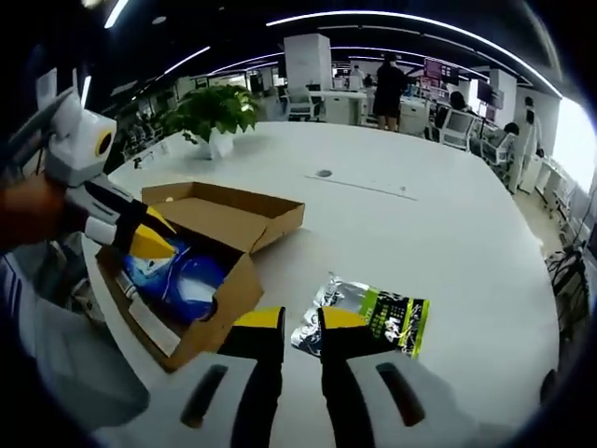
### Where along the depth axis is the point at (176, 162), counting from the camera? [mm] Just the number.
751

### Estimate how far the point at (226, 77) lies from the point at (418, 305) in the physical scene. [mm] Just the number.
7177

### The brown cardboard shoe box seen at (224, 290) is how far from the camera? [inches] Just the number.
7.0

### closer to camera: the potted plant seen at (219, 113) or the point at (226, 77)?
potted plant seen at (219, 113)

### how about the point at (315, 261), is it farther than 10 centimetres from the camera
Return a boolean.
True

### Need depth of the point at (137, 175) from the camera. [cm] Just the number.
75.7

